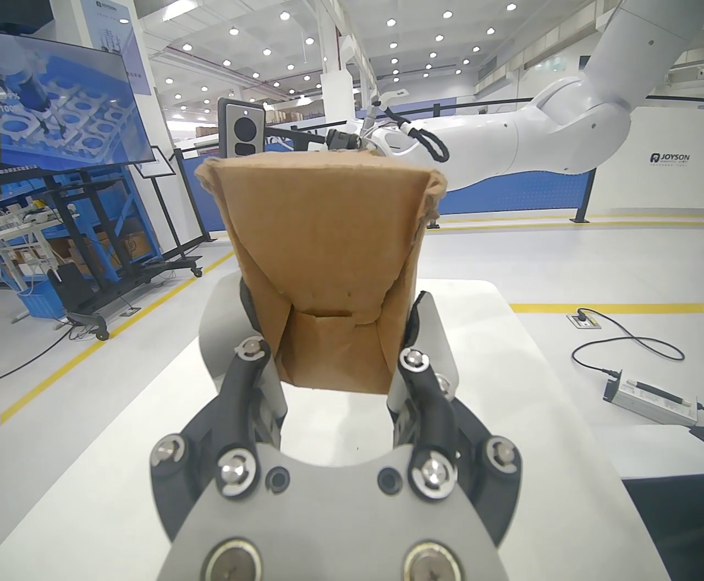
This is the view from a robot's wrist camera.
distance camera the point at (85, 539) 21.5 centimeters
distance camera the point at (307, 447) 29.5 centimeters
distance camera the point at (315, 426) 31.7 centimeters
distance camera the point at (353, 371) 11.9 centimeters
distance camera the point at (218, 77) 448.5 centimeters
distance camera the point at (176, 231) 307.0 centimeters
